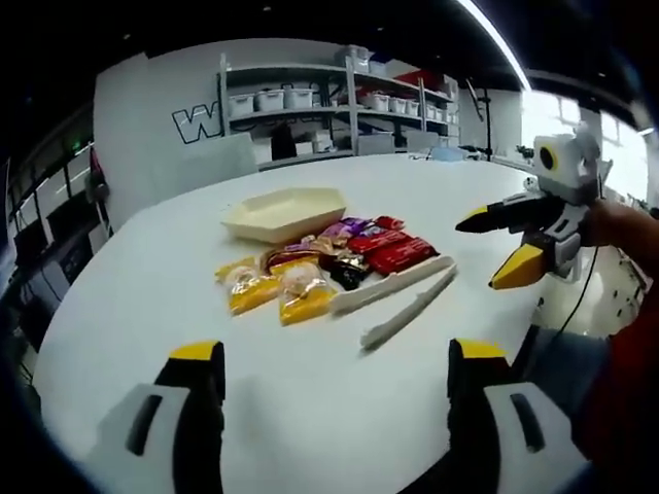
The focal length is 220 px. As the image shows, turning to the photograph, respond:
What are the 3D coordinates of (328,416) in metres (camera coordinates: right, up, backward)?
(-0.003, -0.099, -0.100)

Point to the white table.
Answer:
[124, 298]

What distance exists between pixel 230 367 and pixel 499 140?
567.2 cm

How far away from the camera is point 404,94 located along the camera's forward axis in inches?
118.62

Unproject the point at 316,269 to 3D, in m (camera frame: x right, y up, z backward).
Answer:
(-0.016, -0.021, -0.210)

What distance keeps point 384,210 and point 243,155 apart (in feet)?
3.299

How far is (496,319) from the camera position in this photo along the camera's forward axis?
0.469ft

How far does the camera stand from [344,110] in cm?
222.4

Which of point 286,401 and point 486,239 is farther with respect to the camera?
point 486,239

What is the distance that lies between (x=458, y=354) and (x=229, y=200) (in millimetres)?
647

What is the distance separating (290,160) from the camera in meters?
2.231

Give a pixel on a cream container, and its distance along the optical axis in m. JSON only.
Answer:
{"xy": [284, 213], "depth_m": 0.398}

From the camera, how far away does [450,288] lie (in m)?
0.188

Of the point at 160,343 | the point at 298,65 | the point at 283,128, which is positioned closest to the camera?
the point at 160,343

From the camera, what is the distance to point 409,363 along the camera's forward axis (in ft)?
0.416

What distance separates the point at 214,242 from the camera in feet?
1.068

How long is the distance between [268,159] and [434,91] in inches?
149.61

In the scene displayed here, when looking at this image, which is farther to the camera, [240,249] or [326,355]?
[240,249]

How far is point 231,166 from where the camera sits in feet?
3.450
